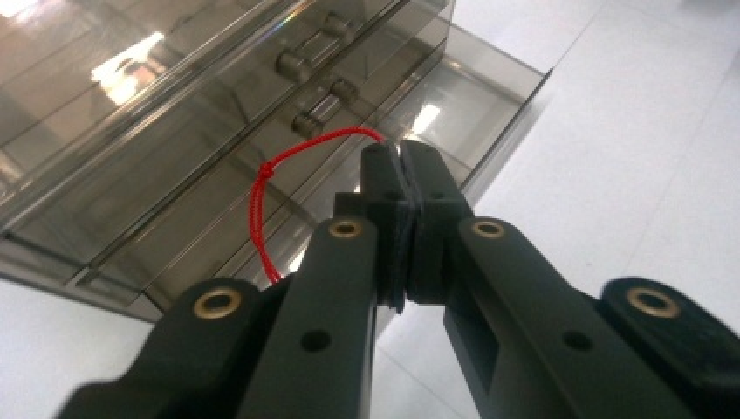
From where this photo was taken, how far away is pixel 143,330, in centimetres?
18.1 cm.
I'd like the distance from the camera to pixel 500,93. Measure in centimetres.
24.1 cm.
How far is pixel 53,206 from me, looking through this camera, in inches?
3.9 in.
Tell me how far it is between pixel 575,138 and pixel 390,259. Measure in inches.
7.4 in.
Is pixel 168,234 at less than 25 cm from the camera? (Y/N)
Y.
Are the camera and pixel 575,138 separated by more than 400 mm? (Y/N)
N.
